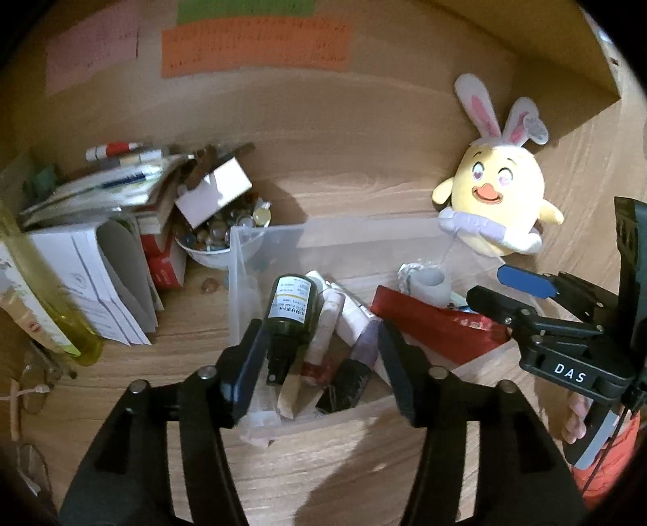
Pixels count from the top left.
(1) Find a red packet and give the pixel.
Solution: (x=437, y=328)
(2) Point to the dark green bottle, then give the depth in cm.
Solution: (x=289, y=309), 18.6 centimeters
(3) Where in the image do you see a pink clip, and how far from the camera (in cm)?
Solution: This image doesn't seem to have a pink clip in it.
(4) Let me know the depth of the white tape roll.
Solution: About 22.8 centimeters
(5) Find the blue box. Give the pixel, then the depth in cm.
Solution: I can't see the blue box here.
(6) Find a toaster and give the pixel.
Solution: This photo doesn't show any toaster.
